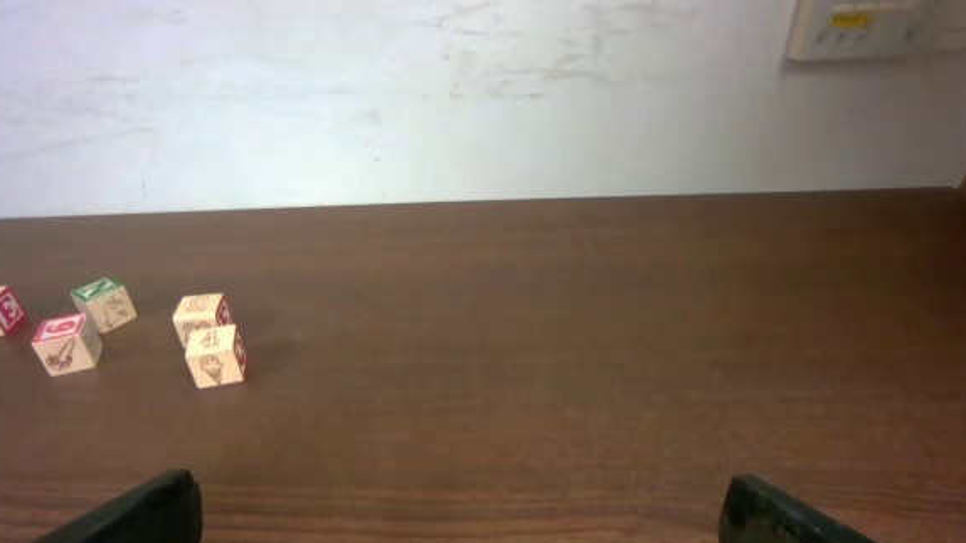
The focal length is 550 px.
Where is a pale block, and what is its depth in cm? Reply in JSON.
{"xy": [214, 350], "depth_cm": 35.9}
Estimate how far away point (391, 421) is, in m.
0.342
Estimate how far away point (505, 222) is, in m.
0.578
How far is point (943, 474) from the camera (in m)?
0.294
